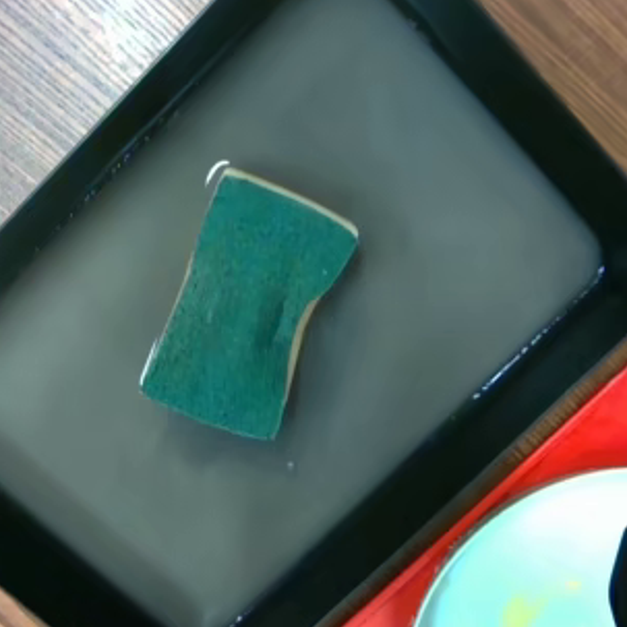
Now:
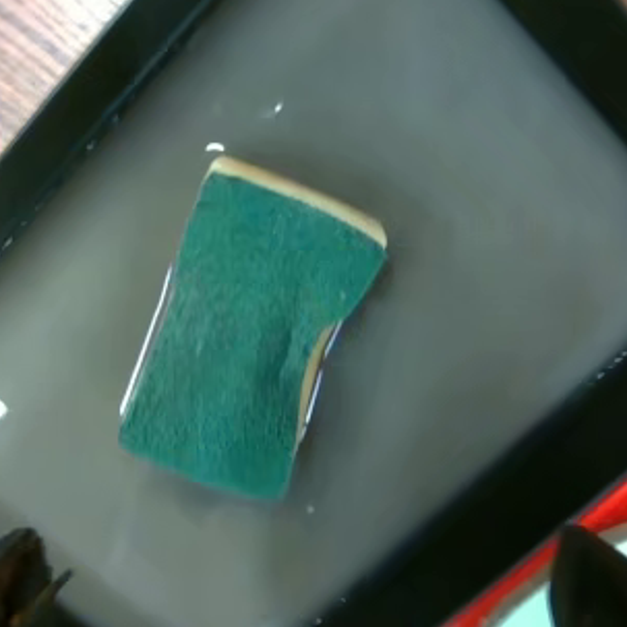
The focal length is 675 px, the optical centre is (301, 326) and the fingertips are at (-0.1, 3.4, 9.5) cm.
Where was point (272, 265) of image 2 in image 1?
[270, 247]
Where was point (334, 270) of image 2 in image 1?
[318, 252]
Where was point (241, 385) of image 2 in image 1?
[243, 344]
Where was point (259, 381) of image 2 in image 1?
[258, 344]
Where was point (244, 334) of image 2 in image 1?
[247, 302]
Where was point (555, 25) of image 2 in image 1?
[483, 79]
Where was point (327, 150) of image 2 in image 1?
[312, 167]
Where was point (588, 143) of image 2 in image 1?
[510, 167]
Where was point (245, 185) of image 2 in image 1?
[250, 185]
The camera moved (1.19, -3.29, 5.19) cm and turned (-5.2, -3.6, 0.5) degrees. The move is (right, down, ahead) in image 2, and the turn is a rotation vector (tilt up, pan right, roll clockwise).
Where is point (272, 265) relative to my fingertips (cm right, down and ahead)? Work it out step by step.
In image 1: (270, 247)
Lens distortion: small
With the camera's turn undone = (270, 247) rotated by (5.2, 3.6, -0.5) degrees = (311, 184)
Disparity in y = 184 - 265 = -81 px
Pixels from centre = 184 - 326 = -142 px
Depth = (focal length * move down - pixels from centre * move ahead) / disparity = (675 * (-3.29) - (-142) * 5.19) / (-81) = (-2220.75 - (-736.98)) / (-81) = -1483.77 / (-81) = 18.3 cm
Right of the camera = (x - centre x) * depth / focal length = (272 - 301) * 18.3 / 675 = -0.8 cm
Down from the camera = (y - centre y) * depth / focal length = (265 - 326) * 18.3 / 675 = -1.7 cm
From the fingertips = (right, down, depth) - fingertips = (-0.8, -1.7, 18.3) - (-0.1, 3.4, 9.5) = (-0.7, -5.1, 8.8) cm
Between the fingers? no
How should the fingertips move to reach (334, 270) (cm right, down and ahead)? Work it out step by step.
In image 1: (318, 252)
Lens distortion: small
With the camera's turn undone = (318, 252) rotated by (5.2, 3.6, -0.5) degrees = (360, 188)
Disparity in y = 188 - 270 = -82 px
Pixels from centre = 188 - 326 = -138 px
Depth = (focal length * move down - pixels from centre * move ahead) / disparity = (675 * (-3.29) - (-138) * 5.19) / (-82) = (-2220.75 - (-716.22)) / (-82) = -1504.53 / (-82) = 18.3 cm
Right of the camera = (x - centre x) * depth / focal length = (334 - 301) * 18.3 / 675 = 0.9 cm
Down from the camera = (y - centre y) * depth / focal length = (270 - 326) * 18.3 / 675 = -1.5 cm
From the fingertips = (right, down, depth) - fingertips = (0.9, -1.5, 18.3) - (-0.1, 3.4, 9.5) = (1.0, -4.9, 8.8) cm
Between the fingers? no
